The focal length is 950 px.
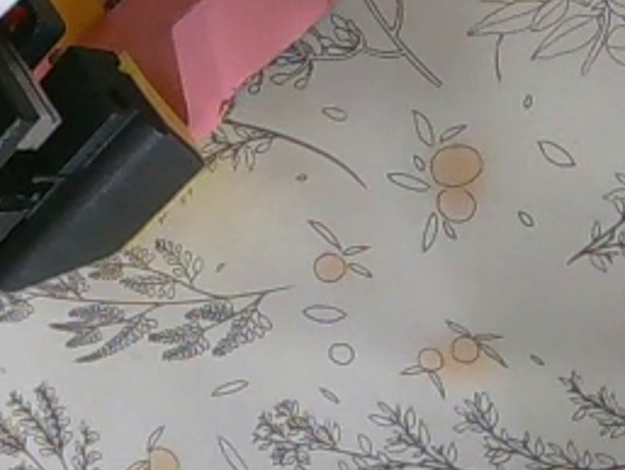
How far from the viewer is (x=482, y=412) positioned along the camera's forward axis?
0.813 feet

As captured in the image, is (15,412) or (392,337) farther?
(15,412)

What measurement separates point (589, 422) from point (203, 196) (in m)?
0.115

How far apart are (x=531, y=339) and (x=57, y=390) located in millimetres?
136

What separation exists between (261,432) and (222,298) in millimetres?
37

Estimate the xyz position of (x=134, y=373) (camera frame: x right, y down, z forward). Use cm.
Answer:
(-5.2, 4.0, 27.5)

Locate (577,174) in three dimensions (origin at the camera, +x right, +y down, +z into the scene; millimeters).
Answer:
(64, -15, 244)

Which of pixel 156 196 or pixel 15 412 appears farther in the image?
pixel 15 412

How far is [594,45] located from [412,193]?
58mm

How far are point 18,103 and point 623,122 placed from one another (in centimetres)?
14.7

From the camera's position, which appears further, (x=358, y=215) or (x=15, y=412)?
(x=15, y=412)

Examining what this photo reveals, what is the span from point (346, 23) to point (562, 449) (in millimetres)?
121

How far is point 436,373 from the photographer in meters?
0.251

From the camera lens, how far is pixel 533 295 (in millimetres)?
246

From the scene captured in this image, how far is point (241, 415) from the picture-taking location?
0.871 ft

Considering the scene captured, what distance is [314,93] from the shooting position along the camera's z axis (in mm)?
265

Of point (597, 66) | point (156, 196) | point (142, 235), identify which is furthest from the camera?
point (142, 235)

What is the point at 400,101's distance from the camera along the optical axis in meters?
0.258

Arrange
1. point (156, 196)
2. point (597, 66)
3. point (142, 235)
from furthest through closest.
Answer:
1. point (142, 235)
2. point (597, 66)
3. point (156, 196)

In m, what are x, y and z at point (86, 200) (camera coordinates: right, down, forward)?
(-0.050, -0.007, 0.207)

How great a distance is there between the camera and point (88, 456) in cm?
27.8

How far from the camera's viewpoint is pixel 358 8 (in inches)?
10.33

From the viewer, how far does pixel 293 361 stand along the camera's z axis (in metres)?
0.262
